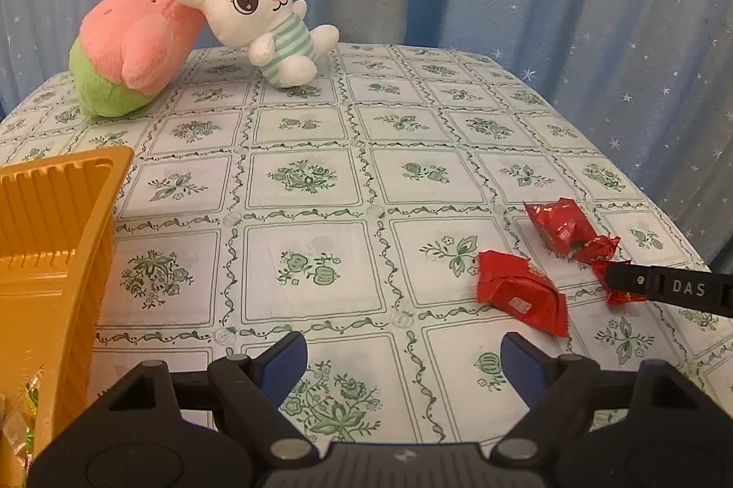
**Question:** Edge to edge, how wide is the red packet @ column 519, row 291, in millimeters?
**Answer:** That'd be about 32 mm.

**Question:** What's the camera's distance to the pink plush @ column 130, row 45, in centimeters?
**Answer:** That's 25.2 cm.

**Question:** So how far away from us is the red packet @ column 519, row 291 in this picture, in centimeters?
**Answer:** About 22.2 cm.

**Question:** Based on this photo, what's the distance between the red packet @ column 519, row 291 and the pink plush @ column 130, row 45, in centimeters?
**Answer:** Just about 38.2 cm.

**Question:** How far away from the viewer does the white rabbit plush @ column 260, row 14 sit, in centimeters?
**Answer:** Depth: 32.8 cm.

